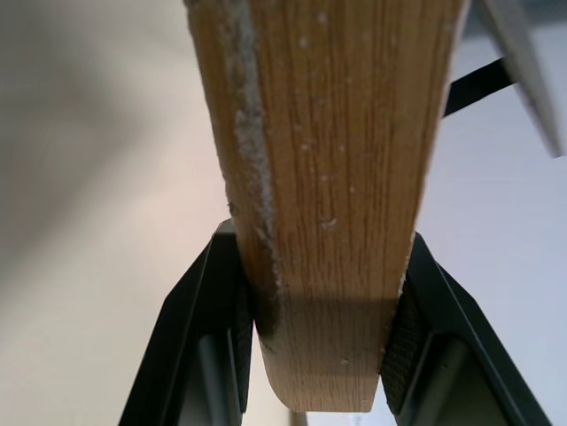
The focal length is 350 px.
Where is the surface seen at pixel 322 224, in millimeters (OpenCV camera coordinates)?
(7, 2, 56)

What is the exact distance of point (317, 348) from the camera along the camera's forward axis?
0.251ft

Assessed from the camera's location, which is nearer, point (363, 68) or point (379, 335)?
point (363, 68)

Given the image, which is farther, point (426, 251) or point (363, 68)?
point (426, 251)

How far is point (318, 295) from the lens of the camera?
0.211 ft

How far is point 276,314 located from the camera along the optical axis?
70mm

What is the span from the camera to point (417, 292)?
0.063m

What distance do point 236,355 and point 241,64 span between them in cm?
4.9

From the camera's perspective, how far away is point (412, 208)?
5.7 cm

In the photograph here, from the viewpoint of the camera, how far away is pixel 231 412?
0.068 meters

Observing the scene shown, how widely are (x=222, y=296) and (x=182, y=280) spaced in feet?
0.035

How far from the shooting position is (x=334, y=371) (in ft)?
0.275

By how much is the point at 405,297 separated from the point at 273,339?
3.0 cm

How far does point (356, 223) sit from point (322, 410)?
7.2 centimetres

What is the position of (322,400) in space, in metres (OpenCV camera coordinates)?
(0.012, 0.053, 0.097)

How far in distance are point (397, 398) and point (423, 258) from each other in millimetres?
28

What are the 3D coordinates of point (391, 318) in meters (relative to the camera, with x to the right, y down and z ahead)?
(0.022, 0.020, 0.068)

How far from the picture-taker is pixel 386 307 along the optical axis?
0.066m

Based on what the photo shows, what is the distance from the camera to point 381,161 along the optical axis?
55 mm

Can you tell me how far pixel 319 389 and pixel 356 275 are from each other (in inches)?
1.86
